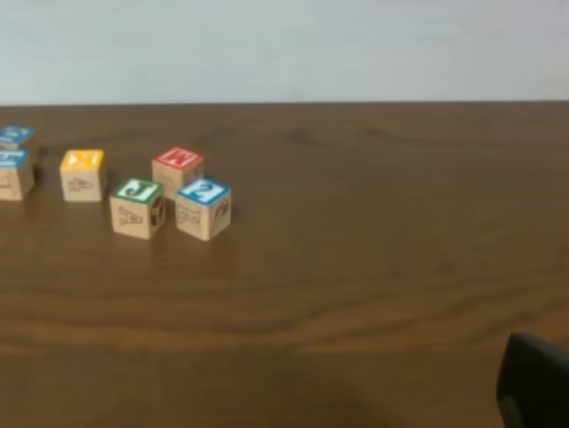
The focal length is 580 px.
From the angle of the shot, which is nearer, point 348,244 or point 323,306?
point 323,306

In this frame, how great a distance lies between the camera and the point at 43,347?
1.022 ft

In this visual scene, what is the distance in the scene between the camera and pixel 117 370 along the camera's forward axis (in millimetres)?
304

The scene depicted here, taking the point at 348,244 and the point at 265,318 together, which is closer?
the point at 265,318

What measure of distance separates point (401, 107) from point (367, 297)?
315 millimetres

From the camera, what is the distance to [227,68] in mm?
599

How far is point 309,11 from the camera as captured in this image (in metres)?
0.580

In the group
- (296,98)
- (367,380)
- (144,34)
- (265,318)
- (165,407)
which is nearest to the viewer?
(165,407)

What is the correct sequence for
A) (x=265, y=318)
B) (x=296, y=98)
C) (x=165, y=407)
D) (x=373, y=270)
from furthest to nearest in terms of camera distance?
(x=296, y=98) > (x=373, y=270) > (x=265, y=318) > (x=165, y=407)

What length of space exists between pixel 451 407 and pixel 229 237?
0.180 meters

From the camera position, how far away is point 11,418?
0.273 metres

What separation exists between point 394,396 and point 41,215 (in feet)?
0.909

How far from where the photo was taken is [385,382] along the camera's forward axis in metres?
0.317

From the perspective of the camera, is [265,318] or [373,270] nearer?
[265,318]

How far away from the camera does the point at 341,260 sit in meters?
0.402

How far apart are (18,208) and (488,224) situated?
13.98 inches

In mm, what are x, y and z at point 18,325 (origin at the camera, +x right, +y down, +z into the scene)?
(-157, 67, 323)

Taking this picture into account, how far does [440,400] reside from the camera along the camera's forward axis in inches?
12.24

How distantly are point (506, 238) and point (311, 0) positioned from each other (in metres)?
0.296

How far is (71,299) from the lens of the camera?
0.346m

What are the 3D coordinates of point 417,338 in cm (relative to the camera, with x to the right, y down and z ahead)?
(7.4, 7.0, 34.7)

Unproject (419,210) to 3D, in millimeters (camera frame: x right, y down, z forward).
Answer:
(101, -3, 462)

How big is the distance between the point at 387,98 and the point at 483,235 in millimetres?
249
